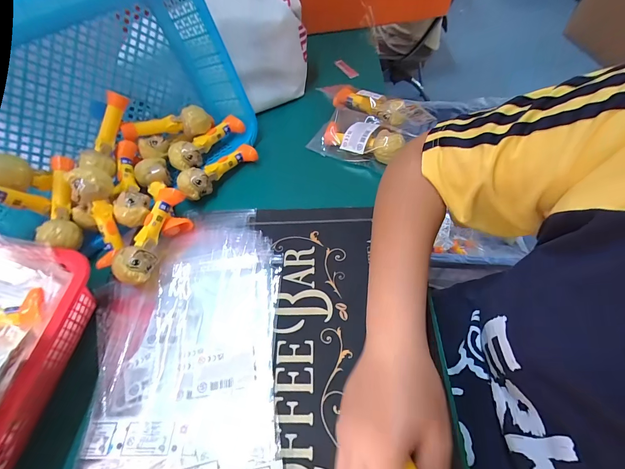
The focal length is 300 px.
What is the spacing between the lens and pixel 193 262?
1.192ft

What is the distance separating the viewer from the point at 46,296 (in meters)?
0.325

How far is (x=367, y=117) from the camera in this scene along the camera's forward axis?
47.1 centimetres

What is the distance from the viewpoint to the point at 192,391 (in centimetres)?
28.4

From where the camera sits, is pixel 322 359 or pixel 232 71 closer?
pixel 322 359

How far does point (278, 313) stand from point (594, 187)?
0.949 feet

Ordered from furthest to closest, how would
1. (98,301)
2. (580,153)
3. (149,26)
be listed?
(149,26), (98,301), (580,153)

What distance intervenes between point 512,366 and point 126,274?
14.99 inches

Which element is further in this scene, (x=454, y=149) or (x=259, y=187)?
(x=259, y=187)

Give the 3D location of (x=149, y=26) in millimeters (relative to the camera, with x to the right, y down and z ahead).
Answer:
(-226, -288, 410)

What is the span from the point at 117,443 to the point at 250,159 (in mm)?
369

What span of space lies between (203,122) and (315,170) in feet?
0.593

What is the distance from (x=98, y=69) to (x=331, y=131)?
1.071ft

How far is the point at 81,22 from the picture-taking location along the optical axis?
1.196 ft

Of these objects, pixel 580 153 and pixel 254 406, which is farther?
pixel 254 406

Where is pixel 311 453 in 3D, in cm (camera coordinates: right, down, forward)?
(-0.1, 19.3, 26.1)

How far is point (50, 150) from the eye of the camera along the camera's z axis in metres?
0.390

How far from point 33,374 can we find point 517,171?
0.453 meters

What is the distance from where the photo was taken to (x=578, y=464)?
7.36 inches

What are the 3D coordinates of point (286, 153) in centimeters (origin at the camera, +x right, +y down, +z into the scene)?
(-4.4, -13.9, 50.8)

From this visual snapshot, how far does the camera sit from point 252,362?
0.985 feet

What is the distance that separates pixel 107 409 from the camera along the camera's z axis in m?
0.284

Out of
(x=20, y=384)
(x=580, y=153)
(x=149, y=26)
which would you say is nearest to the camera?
(x=580, y=153)
